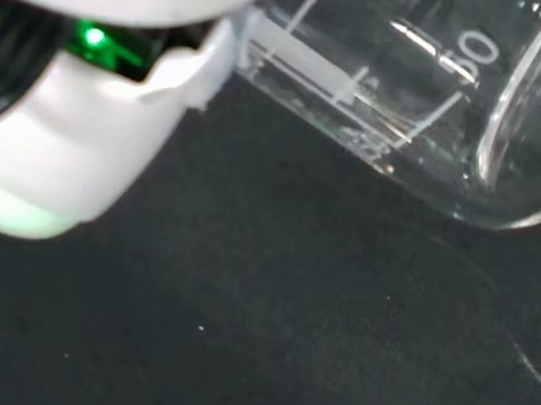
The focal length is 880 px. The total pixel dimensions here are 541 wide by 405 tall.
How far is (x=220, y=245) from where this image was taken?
0.234m

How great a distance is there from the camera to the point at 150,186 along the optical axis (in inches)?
9.19

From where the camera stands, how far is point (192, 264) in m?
0.231

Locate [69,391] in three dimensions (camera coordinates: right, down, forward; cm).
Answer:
(-4.9, 4.6, 21.5)

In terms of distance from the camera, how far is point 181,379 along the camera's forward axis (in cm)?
22.3

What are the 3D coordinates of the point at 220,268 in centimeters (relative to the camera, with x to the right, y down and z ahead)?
(-1.3, 1.8, 23.3)

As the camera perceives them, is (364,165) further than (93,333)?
Yes

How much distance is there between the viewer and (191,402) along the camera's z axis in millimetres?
222

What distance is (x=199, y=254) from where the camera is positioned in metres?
0.232

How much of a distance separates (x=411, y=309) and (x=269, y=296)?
0.040 metres

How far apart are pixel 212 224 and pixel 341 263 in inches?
1.45

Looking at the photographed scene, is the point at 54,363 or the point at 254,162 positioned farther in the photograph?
the point at 254,162

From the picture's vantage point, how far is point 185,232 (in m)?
0.233

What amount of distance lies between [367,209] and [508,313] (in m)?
0.048

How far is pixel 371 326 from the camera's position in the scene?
0.785 ft

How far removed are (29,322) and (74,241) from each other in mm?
23

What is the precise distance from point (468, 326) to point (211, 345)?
72 millimetres

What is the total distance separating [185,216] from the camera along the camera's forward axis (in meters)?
0.234

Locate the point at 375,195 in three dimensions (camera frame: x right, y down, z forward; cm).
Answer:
(3.0, -0.2, 24.9)

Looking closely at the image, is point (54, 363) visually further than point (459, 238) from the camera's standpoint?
No
